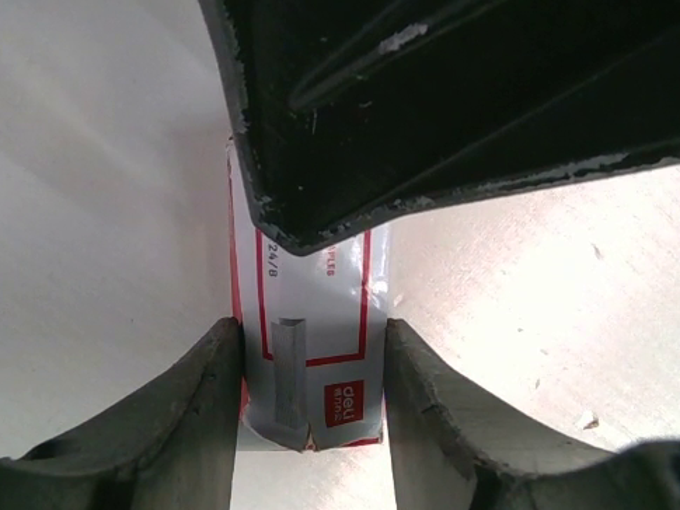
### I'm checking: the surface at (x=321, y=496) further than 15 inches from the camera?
no

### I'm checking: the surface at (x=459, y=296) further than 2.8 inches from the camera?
yes

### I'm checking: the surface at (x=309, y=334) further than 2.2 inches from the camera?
yes

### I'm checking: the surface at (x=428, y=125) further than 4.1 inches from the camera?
no

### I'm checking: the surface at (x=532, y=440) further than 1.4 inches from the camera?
yes

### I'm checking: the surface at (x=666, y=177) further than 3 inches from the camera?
yes

